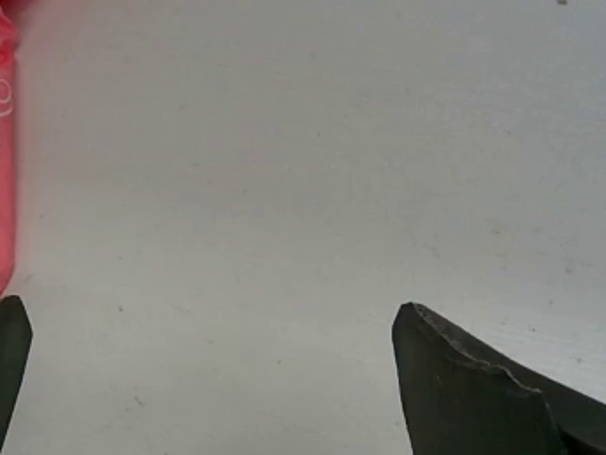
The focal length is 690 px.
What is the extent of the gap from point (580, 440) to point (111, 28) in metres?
0.502

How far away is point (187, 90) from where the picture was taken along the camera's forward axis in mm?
466

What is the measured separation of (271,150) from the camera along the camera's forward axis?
0.426 meters

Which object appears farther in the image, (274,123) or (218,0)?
(218,0)

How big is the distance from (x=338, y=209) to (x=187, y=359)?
0.119 metres

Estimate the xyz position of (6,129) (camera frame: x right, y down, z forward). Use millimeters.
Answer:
(-200, -66, 447)

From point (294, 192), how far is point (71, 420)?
17.7 centimetres

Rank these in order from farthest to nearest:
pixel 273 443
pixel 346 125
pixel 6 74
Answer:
pixel 6 74, pixel 346 125, pixel 273 443

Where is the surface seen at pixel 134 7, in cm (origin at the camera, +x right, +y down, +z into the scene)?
(-13.1, -17.0, 52.5)

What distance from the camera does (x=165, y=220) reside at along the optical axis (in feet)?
1.338

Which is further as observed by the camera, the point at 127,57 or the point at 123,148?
the point at 127,57

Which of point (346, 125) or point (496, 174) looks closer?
point (496, 174)

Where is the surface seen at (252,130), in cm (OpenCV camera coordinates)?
(-3.3, -6.1, 43.6)

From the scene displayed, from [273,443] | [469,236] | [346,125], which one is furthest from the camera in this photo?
[346,125]

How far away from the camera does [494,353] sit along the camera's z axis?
0.387 ft

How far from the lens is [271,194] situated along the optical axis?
1.335ft

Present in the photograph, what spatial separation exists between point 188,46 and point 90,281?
19.4 centimetres

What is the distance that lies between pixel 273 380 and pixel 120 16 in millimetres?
324

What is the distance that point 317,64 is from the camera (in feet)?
1.509

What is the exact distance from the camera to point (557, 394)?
10.0 cm

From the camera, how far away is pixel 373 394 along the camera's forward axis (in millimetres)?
332

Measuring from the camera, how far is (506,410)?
0.311 ft

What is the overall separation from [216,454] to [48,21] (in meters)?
0.379
